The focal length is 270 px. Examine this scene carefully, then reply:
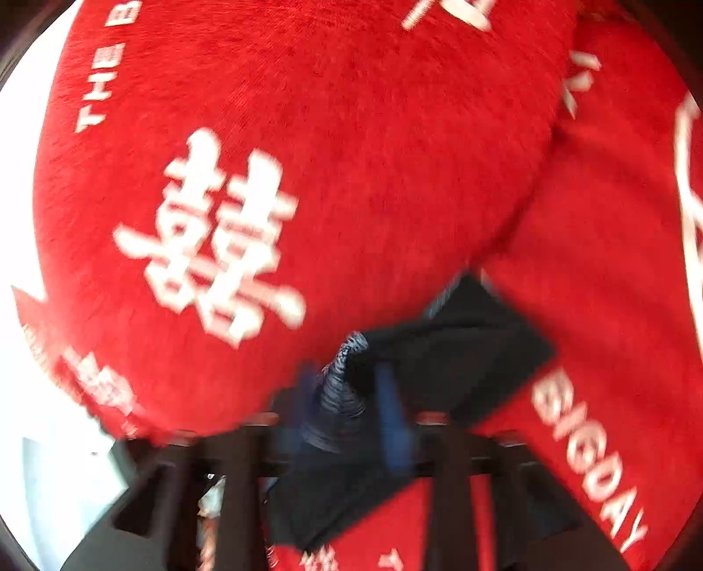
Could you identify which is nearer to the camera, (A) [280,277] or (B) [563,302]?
(B) [563,302]

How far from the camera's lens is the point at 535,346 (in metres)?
0.188

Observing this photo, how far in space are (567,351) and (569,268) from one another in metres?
0.067

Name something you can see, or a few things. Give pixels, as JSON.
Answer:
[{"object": "black leg fabric", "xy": [462, 352]}]

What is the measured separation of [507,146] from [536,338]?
166 millimetres

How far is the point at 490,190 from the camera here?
0.656 feet

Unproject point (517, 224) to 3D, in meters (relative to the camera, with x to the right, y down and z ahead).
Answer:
(0.160, -0.071, 0.213)

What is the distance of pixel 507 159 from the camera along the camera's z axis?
0.183m

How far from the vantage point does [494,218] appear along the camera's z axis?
0.214 metres

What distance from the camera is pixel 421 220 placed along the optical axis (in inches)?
8.45

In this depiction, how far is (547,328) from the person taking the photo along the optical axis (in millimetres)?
181

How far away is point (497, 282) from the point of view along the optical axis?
226mm

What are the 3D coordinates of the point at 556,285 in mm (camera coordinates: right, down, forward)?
(173, -12, 177)

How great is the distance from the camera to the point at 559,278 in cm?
17.4

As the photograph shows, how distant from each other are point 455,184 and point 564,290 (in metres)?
0.127

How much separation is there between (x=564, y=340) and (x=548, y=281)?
5.1 cm
